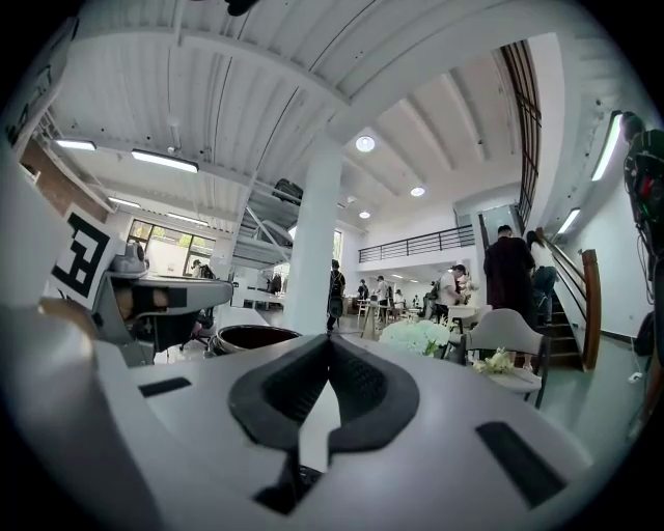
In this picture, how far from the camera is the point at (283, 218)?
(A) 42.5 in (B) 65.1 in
(B)
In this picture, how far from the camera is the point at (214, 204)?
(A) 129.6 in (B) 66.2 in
(A)
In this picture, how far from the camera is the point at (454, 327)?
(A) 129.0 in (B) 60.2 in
(B)
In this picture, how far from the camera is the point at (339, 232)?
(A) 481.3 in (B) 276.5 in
(B)
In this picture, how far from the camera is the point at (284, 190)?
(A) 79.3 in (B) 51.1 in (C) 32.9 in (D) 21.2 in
(B)
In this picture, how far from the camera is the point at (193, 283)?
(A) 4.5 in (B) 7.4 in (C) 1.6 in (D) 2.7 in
(A)
